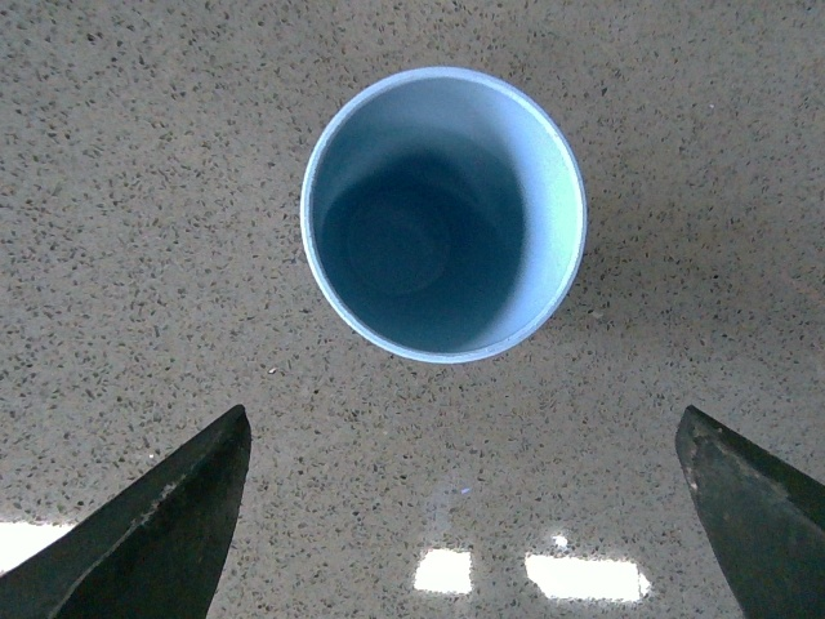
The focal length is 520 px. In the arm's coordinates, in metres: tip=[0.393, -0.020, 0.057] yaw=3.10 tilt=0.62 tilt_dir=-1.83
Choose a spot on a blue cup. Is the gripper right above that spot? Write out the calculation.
Blue cup: pixel (445, 218)
Going straight down, the gripper lands at: (378, 383)
Gap right in the image ≈ 0.029 m
Gap up in the image ≈ 0.078 m
Image right, in the arm's axes = (cos(yaw), sin(yaw)) = (cos(3.10), sin(3.10)) = (-0.999, 0.042)
Image up, in the arm's axes = (-sin(yaw), cos(yaw)) = (-0.042, -0.999)
Move = gap right × image right + gap up × image up = 0.029 × (-0.999, 0.042) + 0.078 × (-0.042, -0.999) = (-0.032, -0.077) m
New position = tip + move = (0.393, -0.020) + (-0.032, -0.077) = (0.361, -0.097) m
Distance to move = √((-0.032)² + (-0.077)²) = 0.083 m
Lined up (within 0.02 m)? 0.083 ≥ 0.02, so no
